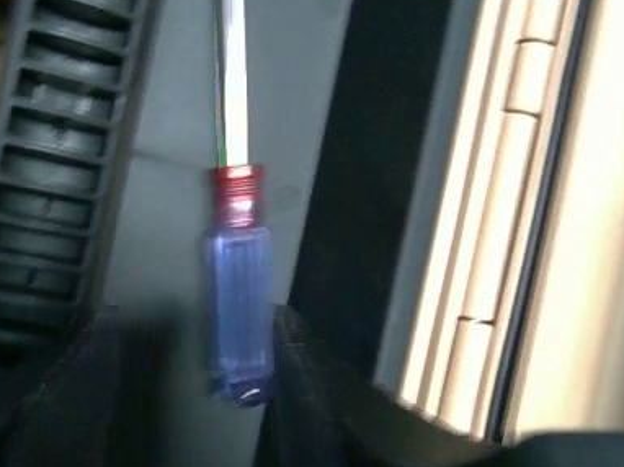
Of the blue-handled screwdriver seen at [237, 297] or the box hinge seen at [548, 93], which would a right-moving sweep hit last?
the box hinge
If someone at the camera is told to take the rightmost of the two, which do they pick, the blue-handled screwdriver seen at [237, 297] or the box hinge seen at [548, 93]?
the box hinge
